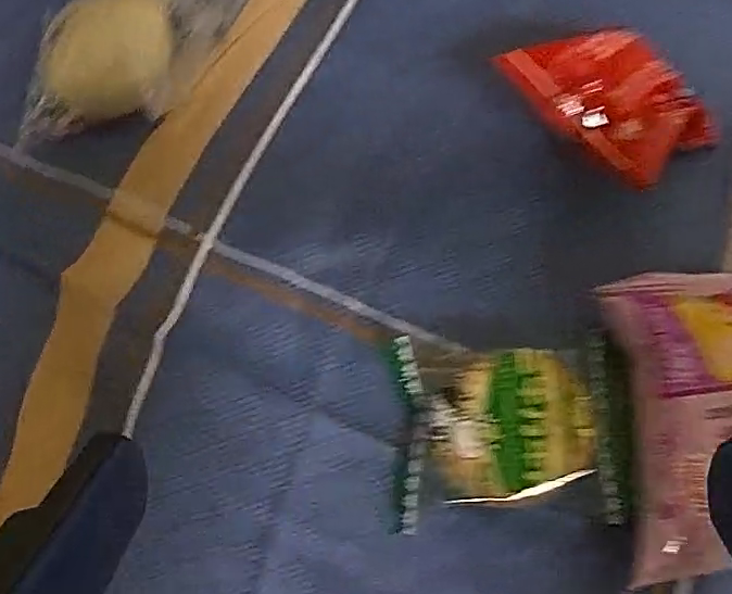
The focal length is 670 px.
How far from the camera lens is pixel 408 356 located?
212mm

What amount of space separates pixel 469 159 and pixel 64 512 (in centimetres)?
19.9

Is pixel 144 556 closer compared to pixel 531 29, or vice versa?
pixel 144 556

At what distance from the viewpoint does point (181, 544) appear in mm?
202

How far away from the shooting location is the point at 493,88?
0.836ft

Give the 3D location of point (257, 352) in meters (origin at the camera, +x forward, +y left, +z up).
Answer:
(0.223, 0.037, -0.019)

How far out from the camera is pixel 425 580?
0.198 m

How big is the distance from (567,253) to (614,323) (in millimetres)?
39

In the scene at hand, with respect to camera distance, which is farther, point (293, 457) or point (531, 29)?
point (531, 29)

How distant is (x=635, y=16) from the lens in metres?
0.266

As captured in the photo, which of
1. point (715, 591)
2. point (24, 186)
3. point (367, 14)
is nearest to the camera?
point (715, 591)

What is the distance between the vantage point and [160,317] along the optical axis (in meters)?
0.227

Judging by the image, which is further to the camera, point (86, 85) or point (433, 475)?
point (86, 85)

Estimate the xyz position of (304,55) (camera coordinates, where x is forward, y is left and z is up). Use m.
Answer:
(0.263, 0.027, 0.099)

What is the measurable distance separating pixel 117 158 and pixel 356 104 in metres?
0.098

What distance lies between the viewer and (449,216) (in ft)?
0.780

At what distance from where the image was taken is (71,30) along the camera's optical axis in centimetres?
22.7

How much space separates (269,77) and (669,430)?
19.9 cm

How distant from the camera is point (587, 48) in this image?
8.24 inches

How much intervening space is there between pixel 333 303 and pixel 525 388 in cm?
7.1

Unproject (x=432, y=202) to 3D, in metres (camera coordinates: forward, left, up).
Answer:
(0.240, -0.024, 0.034)

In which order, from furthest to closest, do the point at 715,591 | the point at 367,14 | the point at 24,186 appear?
the point at 367,14 → the point at 24,186 → the point at 715,591

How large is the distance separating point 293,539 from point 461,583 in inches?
2.15
